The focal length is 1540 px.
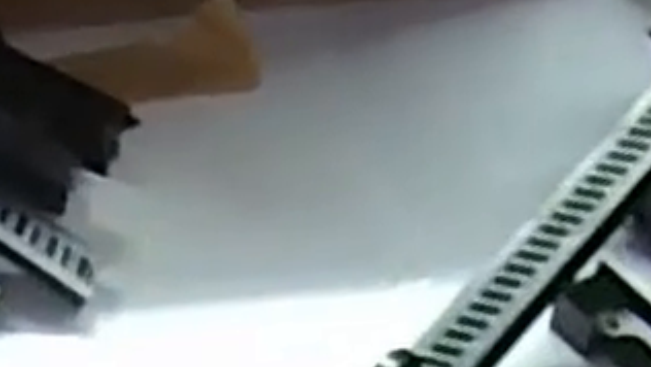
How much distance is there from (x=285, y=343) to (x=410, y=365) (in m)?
0.054

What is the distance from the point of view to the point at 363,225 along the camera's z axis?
1.936 ft

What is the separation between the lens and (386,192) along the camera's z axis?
23.90 inches

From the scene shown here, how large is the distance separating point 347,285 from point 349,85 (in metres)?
0.132

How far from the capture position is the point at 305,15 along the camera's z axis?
0.713m

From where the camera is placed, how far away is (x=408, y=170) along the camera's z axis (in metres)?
0.622

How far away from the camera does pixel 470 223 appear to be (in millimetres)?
592

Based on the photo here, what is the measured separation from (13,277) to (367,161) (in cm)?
16.2

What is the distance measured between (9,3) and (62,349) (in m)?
0.298

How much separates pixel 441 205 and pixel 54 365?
0.562 feet

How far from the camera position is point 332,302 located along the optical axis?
1.792 feet

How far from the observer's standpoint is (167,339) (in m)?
0.524

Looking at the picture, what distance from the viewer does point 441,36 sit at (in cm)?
70.4

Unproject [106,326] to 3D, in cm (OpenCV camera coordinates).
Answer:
(-7.5, 4.9, 52.6)

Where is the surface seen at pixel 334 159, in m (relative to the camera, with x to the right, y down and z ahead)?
(0.004, -0.010, 0.623)

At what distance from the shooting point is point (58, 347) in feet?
1.697

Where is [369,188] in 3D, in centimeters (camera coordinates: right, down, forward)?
(1.8, 0.2, 60.8)
